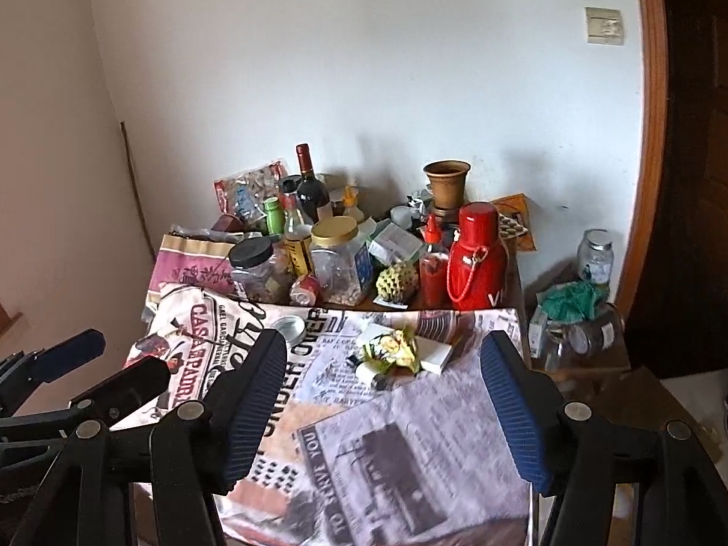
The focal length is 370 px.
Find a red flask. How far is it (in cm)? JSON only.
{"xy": [479, 256], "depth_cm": 55.2}
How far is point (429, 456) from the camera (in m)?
0.410
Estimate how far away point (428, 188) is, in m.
0.852
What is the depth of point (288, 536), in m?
0.331
